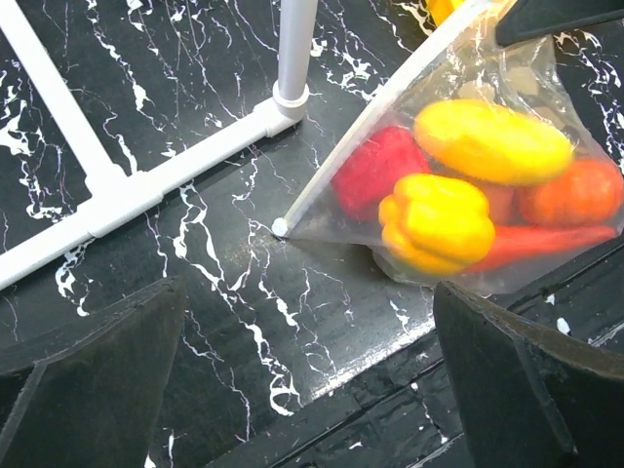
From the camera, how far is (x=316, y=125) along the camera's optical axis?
1.445 ft

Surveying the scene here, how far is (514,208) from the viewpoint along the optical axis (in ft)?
1.039

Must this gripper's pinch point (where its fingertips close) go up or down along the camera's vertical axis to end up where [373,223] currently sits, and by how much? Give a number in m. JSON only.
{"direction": "up", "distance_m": 0.027}

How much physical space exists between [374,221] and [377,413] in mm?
186

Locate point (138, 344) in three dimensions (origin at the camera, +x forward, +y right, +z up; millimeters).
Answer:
(111, -46, -29)

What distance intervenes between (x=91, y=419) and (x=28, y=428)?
2.0cm

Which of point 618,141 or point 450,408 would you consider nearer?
point 450,408

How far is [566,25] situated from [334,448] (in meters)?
0.371

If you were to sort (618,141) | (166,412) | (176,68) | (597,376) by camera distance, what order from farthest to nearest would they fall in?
(618,141), (176,68), (166,412), (597,376)

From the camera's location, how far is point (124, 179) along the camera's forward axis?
38.4 cm

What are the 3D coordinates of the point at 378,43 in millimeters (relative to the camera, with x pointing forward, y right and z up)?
(468, 74, 212)

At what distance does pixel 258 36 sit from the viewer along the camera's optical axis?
455 millimetres

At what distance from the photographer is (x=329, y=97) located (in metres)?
0.448

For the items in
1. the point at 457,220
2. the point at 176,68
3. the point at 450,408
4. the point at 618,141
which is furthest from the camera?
the point at 618,141

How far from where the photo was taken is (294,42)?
0.309 m

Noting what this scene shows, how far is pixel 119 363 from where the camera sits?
100 mm

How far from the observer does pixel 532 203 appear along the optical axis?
0.314 metres

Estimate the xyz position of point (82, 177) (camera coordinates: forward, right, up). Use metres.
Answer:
(0.403, -0.220, 0.054)

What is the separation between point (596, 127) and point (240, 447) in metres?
0.508

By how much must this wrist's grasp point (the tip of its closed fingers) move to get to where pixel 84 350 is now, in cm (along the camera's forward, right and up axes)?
(-6.4, -4.5, -0.4)

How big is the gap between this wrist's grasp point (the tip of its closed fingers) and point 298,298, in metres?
0.256

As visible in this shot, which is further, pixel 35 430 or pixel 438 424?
pixel 438 424

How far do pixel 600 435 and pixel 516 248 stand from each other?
289 millimetres

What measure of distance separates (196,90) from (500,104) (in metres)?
0.295

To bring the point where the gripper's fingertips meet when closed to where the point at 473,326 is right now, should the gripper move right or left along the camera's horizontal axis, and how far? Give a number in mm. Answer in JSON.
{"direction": "right", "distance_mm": 46}

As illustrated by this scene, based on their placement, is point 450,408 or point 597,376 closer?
point 597,376

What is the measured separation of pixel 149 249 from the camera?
1.301 feet
